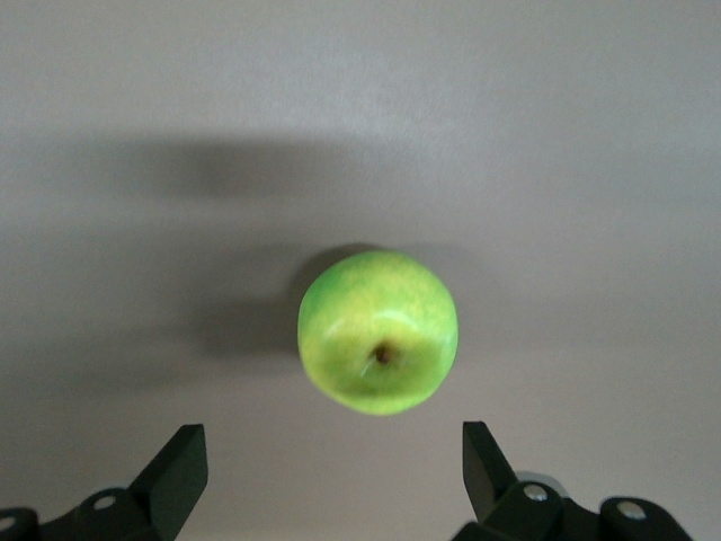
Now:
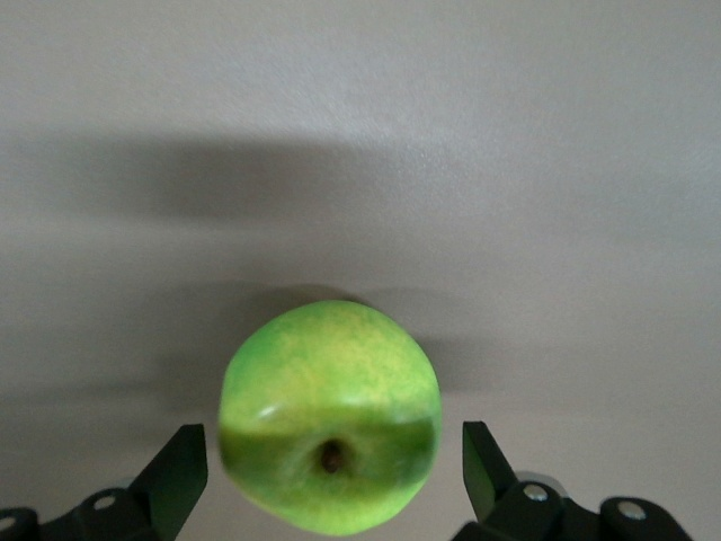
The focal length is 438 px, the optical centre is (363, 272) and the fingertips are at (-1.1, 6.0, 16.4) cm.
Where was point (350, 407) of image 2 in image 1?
[396, 316]
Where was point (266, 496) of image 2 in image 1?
[339, 382]
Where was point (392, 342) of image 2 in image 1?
[422, 274]
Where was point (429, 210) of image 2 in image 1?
[441, 183]
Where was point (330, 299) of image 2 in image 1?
[371, 249]
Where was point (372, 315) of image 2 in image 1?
[406, 257]
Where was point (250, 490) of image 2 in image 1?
[327, 380]
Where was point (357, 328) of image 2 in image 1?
[397, 265]
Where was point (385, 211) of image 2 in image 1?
[407, 185]
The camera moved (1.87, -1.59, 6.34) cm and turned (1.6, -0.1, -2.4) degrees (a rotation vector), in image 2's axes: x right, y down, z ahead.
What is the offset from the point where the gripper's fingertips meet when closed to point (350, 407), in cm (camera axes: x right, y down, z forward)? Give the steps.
In image 1: (396, 316)
Lens distortion: small
Corrected for the turn = (396, 316) rotated by (-1.6, 0.1, 2.4) degrees = (395, 330)
Disparity in y = 330 − 407 = -77 px
Pixels from centre = 330 − 272 = 58 px
Depth = (focal length × move down − pixels from centre × move ahead) ÷ disparity = (438 × (-1.59) − 58 × 6.34) ÷ (-77) = (-696.42 − 367.72) ÷ (-77) = -1064.14 ÷ (-77) = 13.8 cm
Right of the camera = (x − centre x) × depth ÷ focal length = (350 − 363) × 13.8 ÷ 438 = -0.4 cm
Down from the camera = (y − centre y) × depth ÷ focal length = (407 − 272) × 13.8 ÷ 438 = 4.3 cm
Offset = (right, down, depth) − fingertips = (-0.4, 4.3, 13.8) − (-1.1, 6.0, 16.4) = (0.7, -1.7, -2.6) cm
Would closing now pinch that exact spot? no
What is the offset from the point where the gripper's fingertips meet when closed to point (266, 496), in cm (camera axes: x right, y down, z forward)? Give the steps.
In image 1: (339, 382)
Lens distortion: small
Corrected for the turn = (339, 382) rotated by (-1.6, 0.1, 2.4) degrees = (335, 394)
Disparity in y = 394 − 496 = -102 px
Pixels from centre = 394 − 272 = 122 px
Depth = (focal length × move down − pixels from centre × move ahead) ÷ disparity = (438 × (-1.59) − 122 × 6.34) ÷ (-102) = (-696.42 − 773.48) ÷ (-102) = -1469.9 ÷ (-102) = 14.4 cm
Right of the camera = (x − centre x) × depth ÷ focal length = (266 − 363) × 14.4 ÷ 438 = -3.2 cm
Down from the camera = (y − centre y) × depth ÷ focal length = (496 − 272) × 14.4 ÷ 438 = 7.4 cm
Offset = (right, down, depth) − fingertips = (-3.2, 7.4, 14.4) − (-1.1, 6.0, 16.4) = (-2.1, 1.4, -2.0) cm
Would closing now pinch that exact spot? maybe
